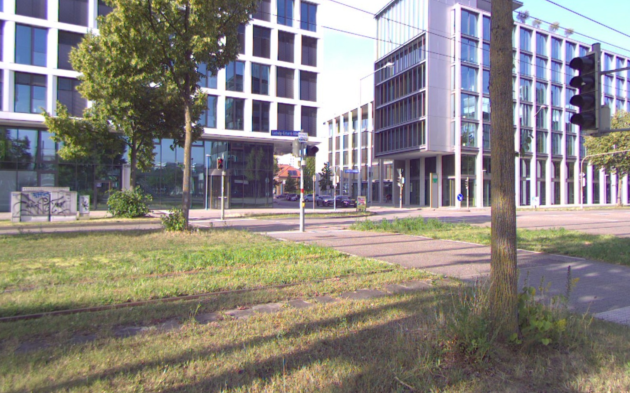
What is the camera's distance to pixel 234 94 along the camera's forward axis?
127 ft

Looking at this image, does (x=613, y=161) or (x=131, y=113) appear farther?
(x=613, y=161)

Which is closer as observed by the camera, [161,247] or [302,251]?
[302,251]

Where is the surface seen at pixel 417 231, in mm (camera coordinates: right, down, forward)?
(3121, 1032, 13320)

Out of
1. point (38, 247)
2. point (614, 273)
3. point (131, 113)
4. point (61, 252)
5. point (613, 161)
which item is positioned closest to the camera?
point (614, 273)

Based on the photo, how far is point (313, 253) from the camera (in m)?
8.68

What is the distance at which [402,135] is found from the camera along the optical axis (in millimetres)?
59919

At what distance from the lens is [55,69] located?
30.9 metres

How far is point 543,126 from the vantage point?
2541 inches

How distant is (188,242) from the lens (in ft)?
35.0

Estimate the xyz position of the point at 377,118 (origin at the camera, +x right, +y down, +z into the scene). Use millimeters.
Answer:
(9509, -11497, 65239)

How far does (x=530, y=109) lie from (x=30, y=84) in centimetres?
6125

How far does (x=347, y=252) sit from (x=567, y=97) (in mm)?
4505

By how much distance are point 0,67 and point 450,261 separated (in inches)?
1339

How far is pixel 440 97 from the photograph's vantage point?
54.2m

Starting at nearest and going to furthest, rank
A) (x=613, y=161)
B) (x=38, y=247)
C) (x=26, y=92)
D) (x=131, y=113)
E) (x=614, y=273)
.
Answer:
(x=614, y=273) → (x=38, y=247) → (x=131, y=113) → (x=26, y=92) → (x=613, y=161)

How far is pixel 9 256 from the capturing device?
8.10 meters

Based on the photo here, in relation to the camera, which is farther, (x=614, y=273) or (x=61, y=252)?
(x=61, y=252)

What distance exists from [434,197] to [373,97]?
2058cm

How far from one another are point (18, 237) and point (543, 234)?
46.7 feet

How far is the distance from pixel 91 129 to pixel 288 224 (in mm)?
12211

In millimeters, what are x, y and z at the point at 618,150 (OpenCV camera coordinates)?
(35847, -5246, 52297)

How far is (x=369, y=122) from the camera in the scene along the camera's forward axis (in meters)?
77.9
